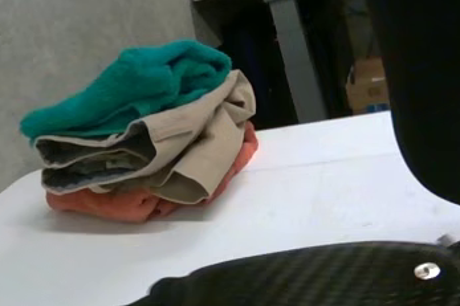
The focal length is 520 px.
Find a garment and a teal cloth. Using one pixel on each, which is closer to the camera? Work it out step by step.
Garment: pixel (208, 122), depth ≈ 55.6 cm
Teal cloth: pixel (150, 80), depth ≈ 50.4 cm
Compare the depths: 50.4 < 55.6
Closer: teal cloth
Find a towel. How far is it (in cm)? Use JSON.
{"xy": [131, 205], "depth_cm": 55.3}
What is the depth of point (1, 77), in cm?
92.1
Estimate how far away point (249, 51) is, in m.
1.938
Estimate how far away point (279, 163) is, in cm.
60.9
